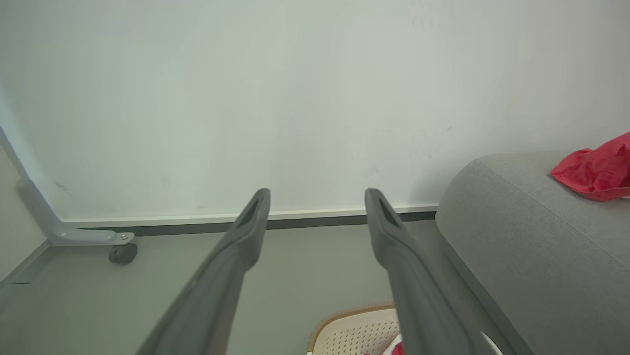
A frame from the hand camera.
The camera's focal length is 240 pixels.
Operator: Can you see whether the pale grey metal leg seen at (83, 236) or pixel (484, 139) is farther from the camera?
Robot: pixel (484, 139)
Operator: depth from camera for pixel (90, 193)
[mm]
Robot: 606
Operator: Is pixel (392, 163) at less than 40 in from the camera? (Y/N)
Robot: Y
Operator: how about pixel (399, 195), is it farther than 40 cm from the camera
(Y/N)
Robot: Y
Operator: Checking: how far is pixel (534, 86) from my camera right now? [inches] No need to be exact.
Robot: 26
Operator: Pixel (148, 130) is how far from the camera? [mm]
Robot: 553
